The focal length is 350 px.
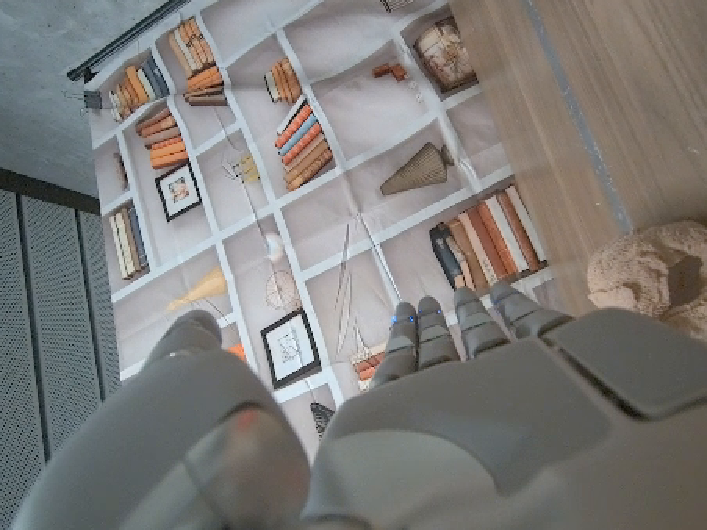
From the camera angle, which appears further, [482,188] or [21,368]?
[21,368]

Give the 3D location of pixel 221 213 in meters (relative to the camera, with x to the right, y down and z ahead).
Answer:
(-0.263, -0.096, 0.745)

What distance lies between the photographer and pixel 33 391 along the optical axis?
1.199 metres

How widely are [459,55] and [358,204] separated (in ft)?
0.985

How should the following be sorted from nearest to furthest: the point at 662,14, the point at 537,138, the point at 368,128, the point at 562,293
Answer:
the point at 662,14, the point at 537,138, the point at 562,293, the point at 368,128

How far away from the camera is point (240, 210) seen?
73.1cm

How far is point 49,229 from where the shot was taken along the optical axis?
139.6 centimetres

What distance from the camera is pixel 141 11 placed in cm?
94.6

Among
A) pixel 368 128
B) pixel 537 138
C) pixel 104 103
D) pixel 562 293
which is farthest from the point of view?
pixel 104 103

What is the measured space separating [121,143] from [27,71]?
16.11 inches

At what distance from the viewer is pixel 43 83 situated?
106.8cm

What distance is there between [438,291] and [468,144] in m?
0.237

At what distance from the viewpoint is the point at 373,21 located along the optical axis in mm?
696

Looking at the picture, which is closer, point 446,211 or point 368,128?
point 446,211

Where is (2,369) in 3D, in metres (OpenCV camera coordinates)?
(-1.040, 0.290, 1.156)

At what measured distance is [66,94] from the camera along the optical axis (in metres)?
1.111

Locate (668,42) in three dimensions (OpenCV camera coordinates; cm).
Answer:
(17.4, -11.2, 17.9)

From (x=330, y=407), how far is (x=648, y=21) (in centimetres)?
57.3

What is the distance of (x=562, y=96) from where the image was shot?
314mm

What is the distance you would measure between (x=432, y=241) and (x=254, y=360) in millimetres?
378

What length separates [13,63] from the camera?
3.307 feet

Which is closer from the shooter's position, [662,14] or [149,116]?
[662,14]

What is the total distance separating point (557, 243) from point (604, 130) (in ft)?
0.698
